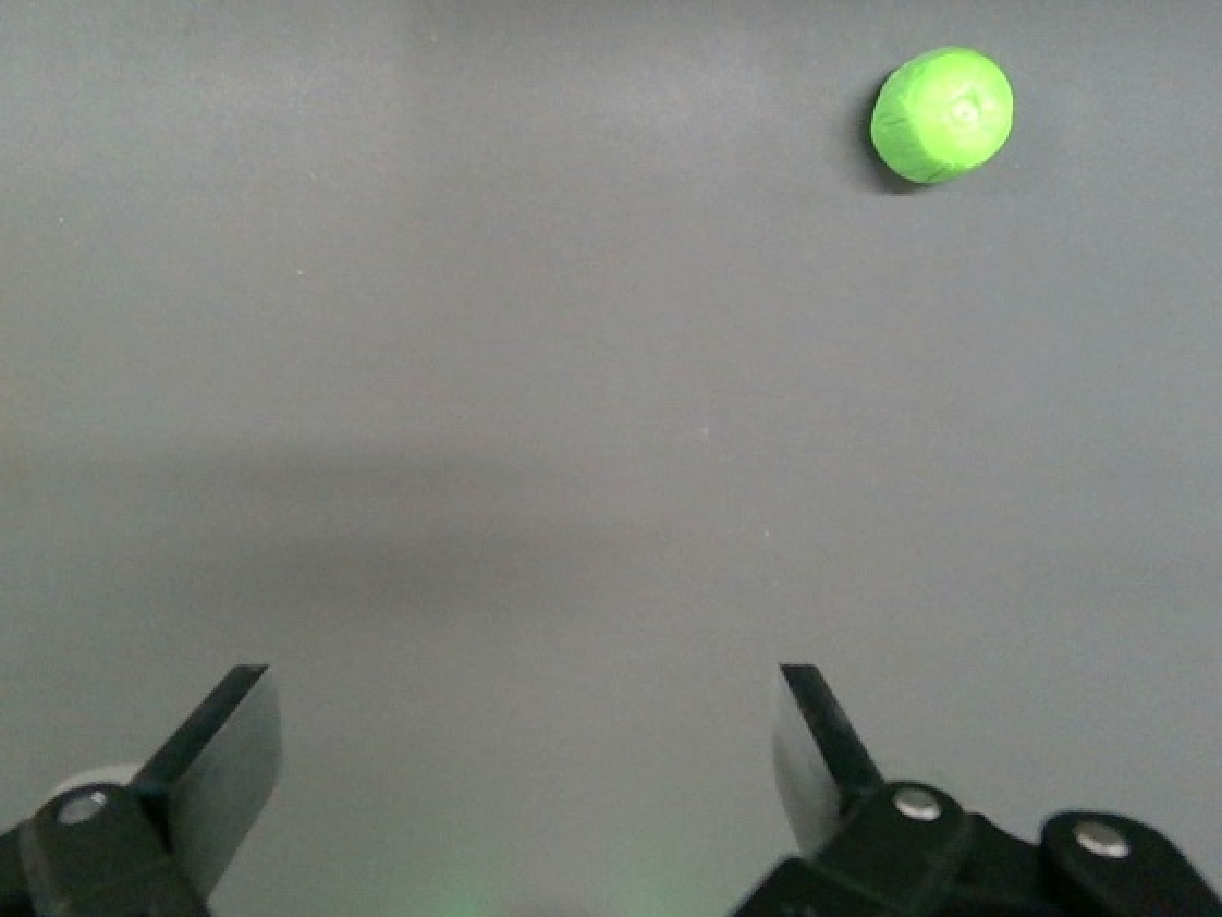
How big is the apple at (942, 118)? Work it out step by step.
Actual size: about 7.1 cm
Opposite edges: (916, 56), (966, 173)
Size in pixels = sqrt((966 - 916)^2 + (173 - 56)^2) = 127 px
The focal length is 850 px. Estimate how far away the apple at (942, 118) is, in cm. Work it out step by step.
Distance from the camera = focal length * actual size / size in pixels = 850 * 7.1 / 127 = 47.5 cm
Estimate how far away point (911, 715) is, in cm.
60.6
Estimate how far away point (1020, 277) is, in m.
0.54
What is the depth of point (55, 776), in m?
0.63
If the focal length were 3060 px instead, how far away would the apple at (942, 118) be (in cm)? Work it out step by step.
Distance from the camera = focal length * actual size / size in pixels = 3060 * 7.1 / 127 = 171.1 cm
